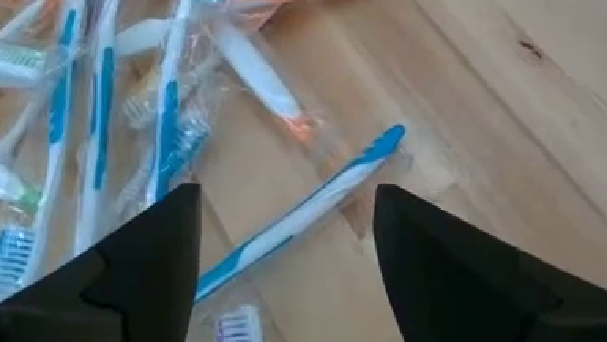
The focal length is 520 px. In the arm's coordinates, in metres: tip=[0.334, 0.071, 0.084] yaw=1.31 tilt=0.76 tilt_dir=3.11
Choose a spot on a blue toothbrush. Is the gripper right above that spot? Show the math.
Blue toothbrush: pixel (297, 215)
Going straight down, the gripper lands at: (320, 255)
Error right in the picture: about -0.008 m
Error up in the picture: about 0.013 m
Picture right, in the arm's axes = (cos(yaw), sin(yaw)) = (cos(1.31), sin(1.31)) = (0.258, 0.966)
Picture up, in the arm's axes = (-sin(yaw), cos(yaw)) = (-0.966, 0.258)
Move = error right * picture right + error up * picture up = -0.008 * (0.258, 0.966) + 0.013 * (-0.966, 0.258) = (-0.015, -0.004) m
New position = tip + move = (0.334, 0.071) + (-0.015, -0.004) = (0.319, 0.067) m
Distance to move = sqrt((-0.015)^2 + (-0.004)^2) = 0.016 m
Lined up (within 0.02 m)? 0.016 < 0.02, so yes
